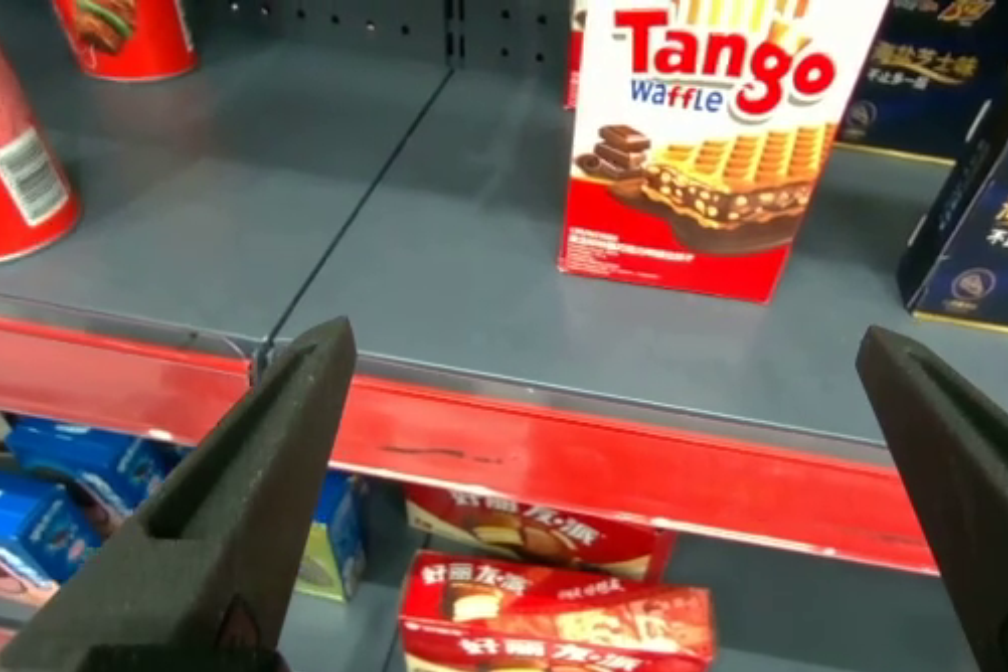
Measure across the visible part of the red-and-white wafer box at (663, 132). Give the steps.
True span ≈ 10.0 cm
Endpoints: (575, 123), (827, 151)
Span in the image = √((827 − 575)² + (151 − 123)²) = 254 px
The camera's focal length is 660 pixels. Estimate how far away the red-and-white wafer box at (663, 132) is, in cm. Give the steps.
Distance from the camera = focal length × true span ÷ span in the image = 660 × 10.0 ÷ 254 = 26.0 cm
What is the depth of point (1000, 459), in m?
0.09
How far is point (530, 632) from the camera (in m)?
0.50
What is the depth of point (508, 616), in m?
0.51
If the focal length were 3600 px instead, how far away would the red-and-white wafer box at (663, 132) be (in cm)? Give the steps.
Distance from the camera = focal length × true span ÷ span in the image = 3600 × 10.0 ÷ 254 = 141.7 cm
